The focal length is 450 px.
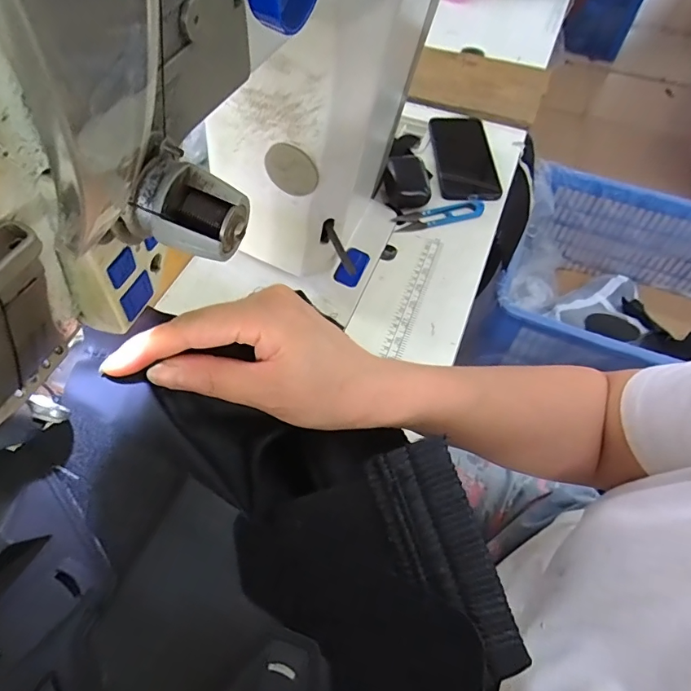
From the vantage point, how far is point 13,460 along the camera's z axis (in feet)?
0.63

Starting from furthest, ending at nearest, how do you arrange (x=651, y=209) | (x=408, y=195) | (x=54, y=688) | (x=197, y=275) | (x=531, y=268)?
(x=531, y=268) > (x=651, y=209) > (x=408, y=195) > (x=197, y=275) > (x=54, y=688)

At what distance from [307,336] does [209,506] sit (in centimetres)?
9.5

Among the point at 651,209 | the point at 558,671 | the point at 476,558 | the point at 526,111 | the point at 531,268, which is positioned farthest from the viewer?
the point at 531,268

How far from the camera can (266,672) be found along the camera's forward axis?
196 mm

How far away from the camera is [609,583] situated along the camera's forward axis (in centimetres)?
24.9

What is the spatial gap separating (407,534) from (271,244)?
0.32 m

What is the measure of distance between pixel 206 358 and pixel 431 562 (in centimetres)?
15.3

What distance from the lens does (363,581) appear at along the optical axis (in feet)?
0.73

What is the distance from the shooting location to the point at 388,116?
2.341ft

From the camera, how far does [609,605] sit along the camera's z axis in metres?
0.25

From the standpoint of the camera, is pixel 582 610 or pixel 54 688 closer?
pixel 54 688

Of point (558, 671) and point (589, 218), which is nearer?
point (558, 671)

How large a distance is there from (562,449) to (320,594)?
0.667 feet

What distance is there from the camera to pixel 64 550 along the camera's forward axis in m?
0.19

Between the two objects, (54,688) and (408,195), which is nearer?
(54,688)

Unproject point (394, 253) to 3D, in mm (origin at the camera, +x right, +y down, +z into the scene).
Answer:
(58, -107, 530)

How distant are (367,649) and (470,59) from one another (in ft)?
3.02

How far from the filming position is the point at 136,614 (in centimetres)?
19.0

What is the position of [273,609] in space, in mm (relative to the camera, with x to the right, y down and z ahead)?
(-33, 120, 207)

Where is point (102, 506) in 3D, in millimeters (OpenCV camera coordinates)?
(-109, 72, 203)

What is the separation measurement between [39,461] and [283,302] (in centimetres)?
12.7

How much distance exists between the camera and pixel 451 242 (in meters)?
0.55
